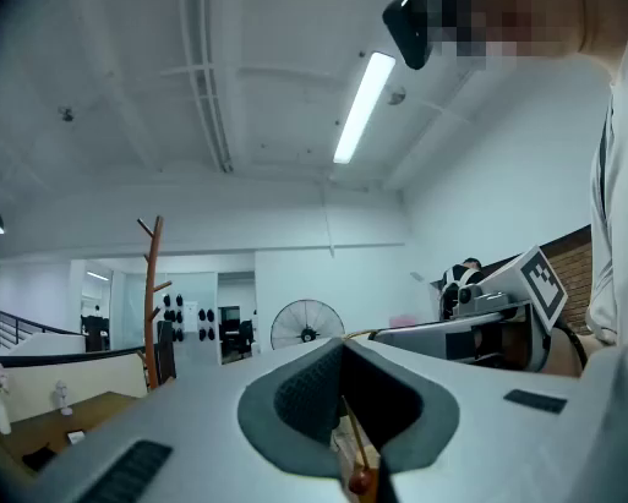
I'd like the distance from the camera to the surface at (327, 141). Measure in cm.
about 233.6cm

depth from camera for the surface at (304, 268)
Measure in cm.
about 246.2cm

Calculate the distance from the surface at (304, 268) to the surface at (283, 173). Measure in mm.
about 1499mm

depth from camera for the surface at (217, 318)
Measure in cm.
about 375.5cm

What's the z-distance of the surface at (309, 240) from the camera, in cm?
about 255.4cm

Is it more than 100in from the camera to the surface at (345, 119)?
nope

